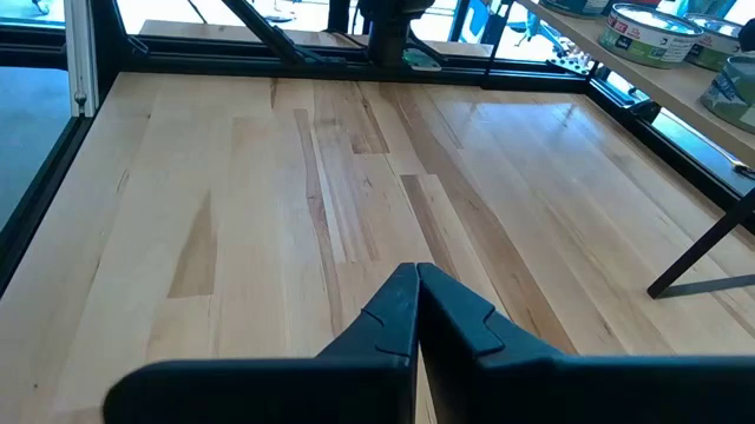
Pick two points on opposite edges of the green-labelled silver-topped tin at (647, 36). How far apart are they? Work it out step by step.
Physical size ≈ 8.3 cm
Opposite edges: (607, 23), (689, 50)
Size in the image = sqrt((689 - 607)^2 + (50 - 23)^2) = 86 px
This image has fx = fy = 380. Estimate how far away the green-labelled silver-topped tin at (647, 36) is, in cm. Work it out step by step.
Distance from the camera = focal length * physical size / size in the image = 380 * 8.3 / 86 = 36.7 cm
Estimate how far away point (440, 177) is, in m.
0.435
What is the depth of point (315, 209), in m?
0.368
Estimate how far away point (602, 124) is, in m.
0.599
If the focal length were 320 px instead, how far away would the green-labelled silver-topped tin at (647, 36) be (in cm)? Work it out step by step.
Distance from the camera = focal length * physical size / size in the image = 320 * 8.3 / 86 = 30.9 cm
